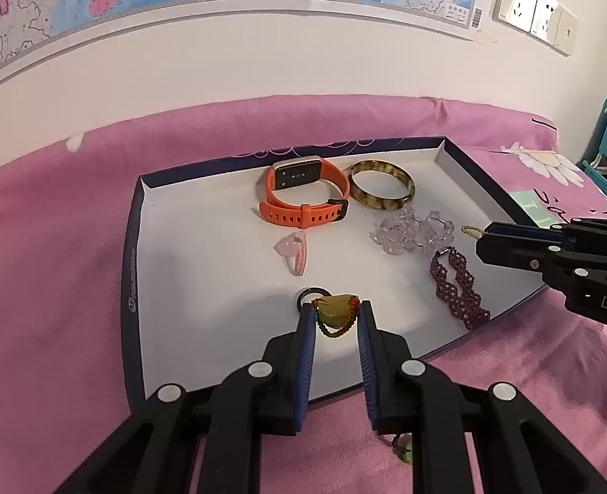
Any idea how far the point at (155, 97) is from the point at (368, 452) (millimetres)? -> 336 millimeters
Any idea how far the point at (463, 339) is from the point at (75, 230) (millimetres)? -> 306 millimeters
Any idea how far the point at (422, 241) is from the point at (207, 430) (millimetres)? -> 193 millimeters
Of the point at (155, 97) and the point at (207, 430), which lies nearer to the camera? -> the point at (207, 430)
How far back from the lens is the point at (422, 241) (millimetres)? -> 213 millimeters
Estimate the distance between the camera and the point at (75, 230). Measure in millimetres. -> 210 millimeters
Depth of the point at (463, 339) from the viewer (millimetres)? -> 143 millimeters
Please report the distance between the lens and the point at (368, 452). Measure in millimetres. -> 123 millimeters
